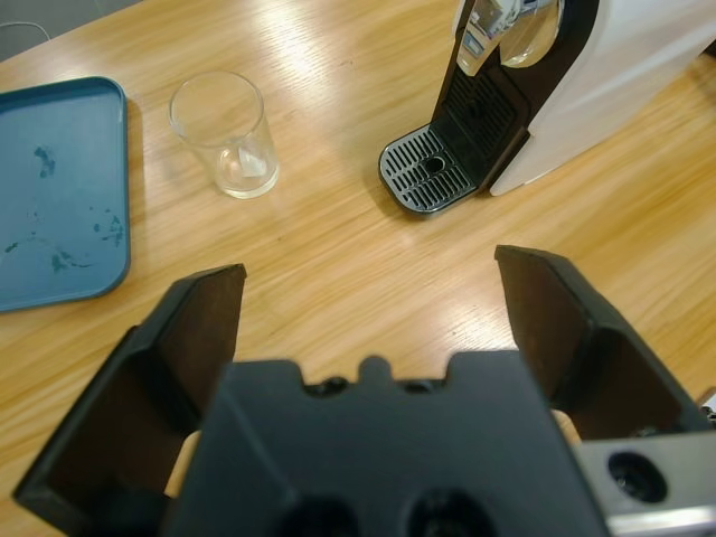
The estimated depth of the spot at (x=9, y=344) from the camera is 28.1 centimeters.
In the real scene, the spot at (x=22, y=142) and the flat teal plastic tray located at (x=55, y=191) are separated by 7.4 centimeters, point to point.
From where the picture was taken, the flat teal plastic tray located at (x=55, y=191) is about 31.5 centimeters away.
